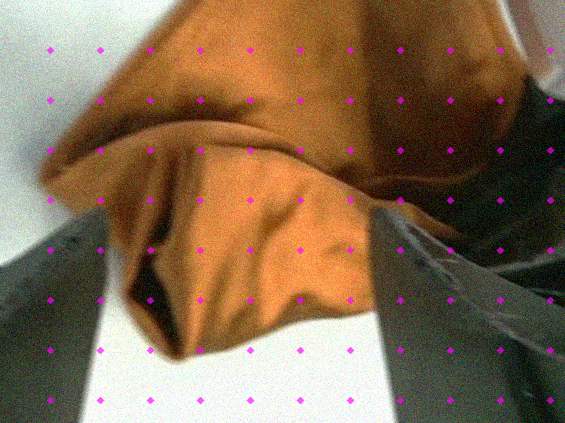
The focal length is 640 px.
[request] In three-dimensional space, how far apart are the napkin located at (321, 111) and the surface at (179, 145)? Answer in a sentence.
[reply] Measured in 3D, the distance from the napkin located at (321, 111) to the surface at (179, 145) is 7.3 cm.
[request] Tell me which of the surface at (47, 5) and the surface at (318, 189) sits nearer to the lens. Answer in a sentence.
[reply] Out of the surface at (47, 5) and the surface at (318, 189), closest to the camera is the surface at (47, 5).
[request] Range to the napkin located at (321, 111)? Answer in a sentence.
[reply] The camera sees the napkin located at (321, 111) at a depth of 25.4 cm.
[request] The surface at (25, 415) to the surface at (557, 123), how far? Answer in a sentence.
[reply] The surface at (25, 415) and the surface at (557, 123) sit about 21.0 cm from each other.
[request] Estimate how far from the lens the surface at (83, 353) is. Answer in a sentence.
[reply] The picture puts the surface at (83, 353) at a depth of 12.8 cm.
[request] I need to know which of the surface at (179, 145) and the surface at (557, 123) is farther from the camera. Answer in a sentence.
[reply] Of the surface at (179, 145) and the surface at (557, 123), the more distant from the viewpoint is the surface at (557, 123).
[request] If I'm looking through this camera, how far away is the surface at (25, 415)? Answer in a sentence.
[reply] Seen from the camera, the surface at (25, 415) lies at a depth of 9.5 cm.
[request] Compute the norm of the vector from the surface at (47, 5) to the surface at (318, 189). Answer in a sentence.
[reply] The estimated distance from the surface at (318, 189) to the surface at (47, 5) is 11.2 cm.
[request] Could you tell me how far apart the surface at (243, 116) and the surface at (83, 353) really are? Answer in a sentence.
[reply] Going straight from the surface at (243, 116) to the surface at (83, 353) covers 12.2 cm.
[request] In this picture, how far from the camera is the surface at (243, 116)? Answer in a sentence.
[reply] The distance between the lens and the surface at (243, 116) is 22.9 cm.
